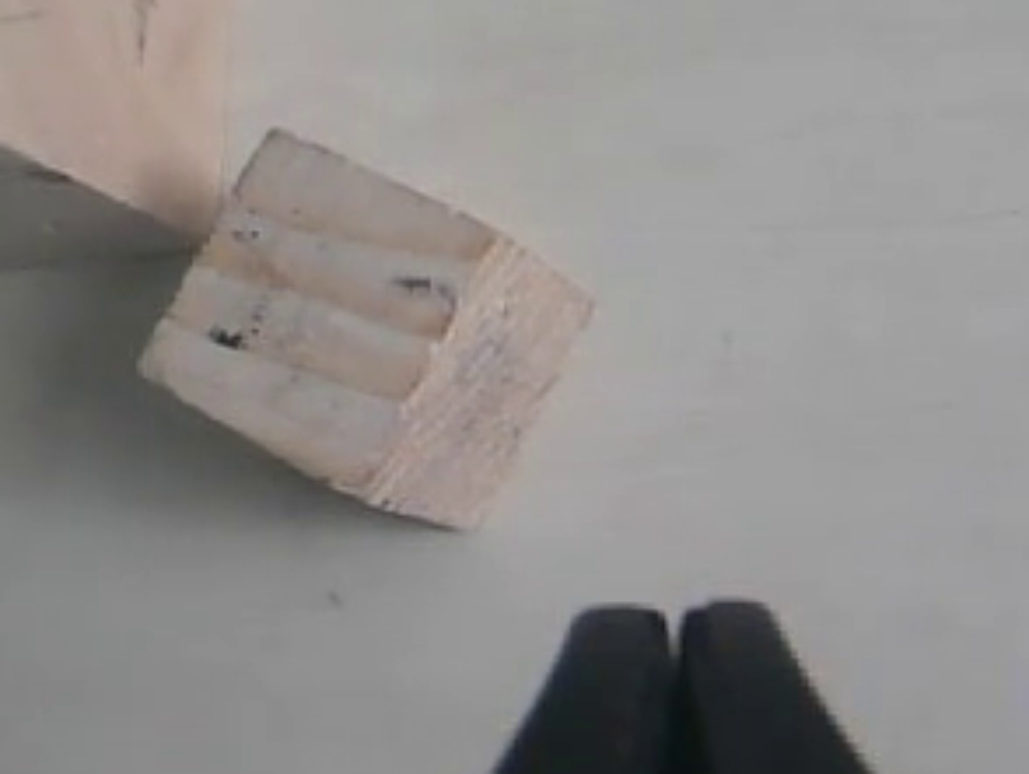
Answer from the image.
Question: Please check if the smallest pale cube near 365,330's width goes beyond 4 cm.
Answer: Yep.

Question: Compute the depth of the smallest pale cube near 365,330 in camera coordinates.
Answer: About 28.6 cm.

